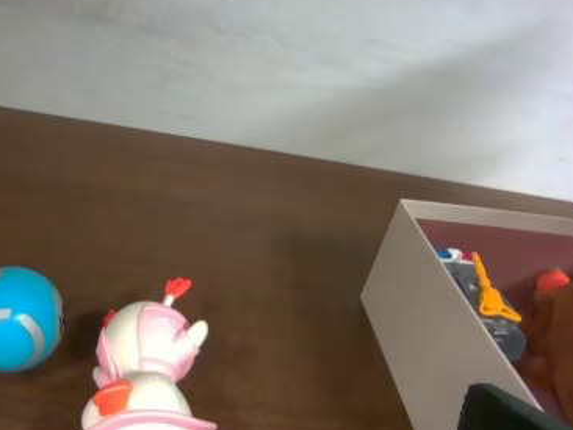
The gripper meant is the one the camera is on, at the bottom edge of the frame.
How far are the gripper fingertips from the blue ball seen at (10, 304)?

203 millimetres

